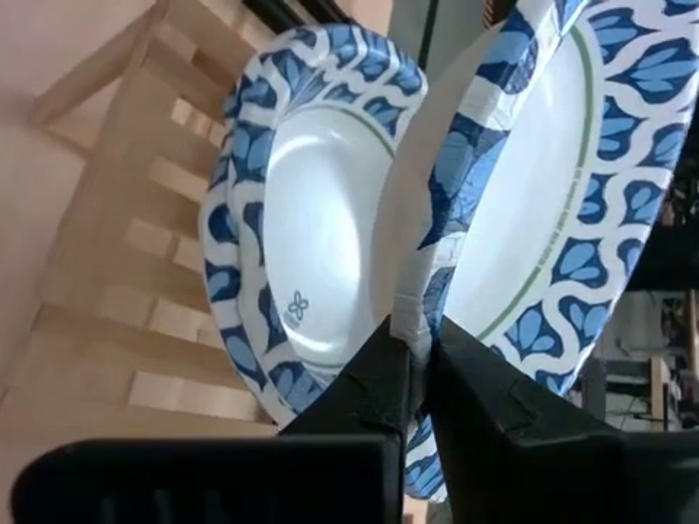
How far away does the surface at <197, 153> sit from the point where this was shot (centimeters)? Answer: 20.1 centimeters
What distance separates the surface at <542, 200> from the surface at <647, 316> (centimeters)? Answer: 560.3 centimeters
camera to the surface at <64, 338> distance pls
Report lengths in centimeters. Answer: 16.1 centimeters
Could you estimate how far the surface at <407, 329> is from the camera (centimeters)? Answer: 9.0 centimeters
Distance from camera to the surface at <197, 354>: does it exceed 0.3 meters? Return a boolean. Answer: false
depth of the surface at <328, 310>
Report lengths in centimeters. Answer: 23.9 centimeters
